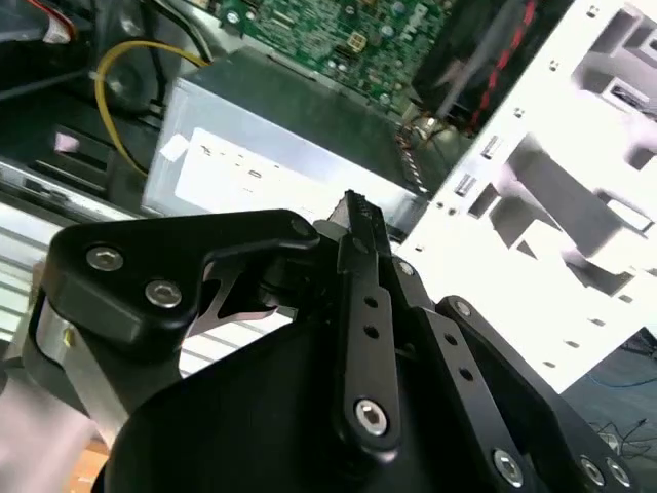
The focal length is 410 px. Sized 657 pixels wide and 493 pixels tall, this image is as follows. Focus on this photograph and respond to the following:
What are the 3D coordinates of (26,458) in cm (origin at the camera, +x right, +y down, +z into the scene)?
(-27.9, 20.0, 37.4)

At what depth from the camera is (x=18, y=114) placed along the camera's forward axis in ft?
0.905

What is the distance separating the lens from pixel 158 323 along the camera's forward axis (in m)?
0.071

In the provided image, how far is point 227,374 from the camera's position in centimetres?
7.0

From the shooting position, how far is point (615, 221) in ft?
0.799

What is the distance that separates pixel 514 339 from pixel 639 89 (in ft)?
0.940

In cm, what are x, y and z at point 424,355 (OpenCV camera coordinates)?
(2.2, 2.6, 9.2)

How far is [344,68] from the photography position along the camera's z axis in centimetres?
31.2

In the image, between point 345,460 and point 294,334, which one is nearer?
point 345,460

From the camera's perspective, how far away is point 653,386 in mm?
1662

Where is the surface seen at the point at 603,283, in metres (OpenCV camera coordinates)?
(0.272, 0.040, 0.397)

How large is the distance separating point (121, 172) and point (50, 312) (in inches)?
8.48

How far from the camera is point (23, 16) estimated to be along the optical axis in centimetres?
25.9

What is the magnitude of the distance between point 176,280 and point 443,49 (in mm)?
235

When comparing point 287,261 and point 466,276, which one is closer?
point 287,261

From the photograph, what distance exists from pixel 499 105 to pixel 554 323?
1.226ft

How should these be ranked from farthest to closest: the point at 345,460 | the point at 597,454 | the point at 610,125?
the point at 610,125 → the point at 597,454 → the point at 345,460

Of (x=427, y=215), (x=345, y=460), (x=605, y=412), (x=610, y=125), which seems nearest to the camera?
(x=345, y=460)

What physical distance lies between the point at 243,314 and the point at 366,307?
1.39 inches

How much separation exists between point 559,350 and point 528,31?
0.435m

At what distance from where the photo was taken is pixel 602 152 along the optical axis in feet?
1.158

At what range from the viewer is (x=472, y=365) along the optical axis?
0.090 metres
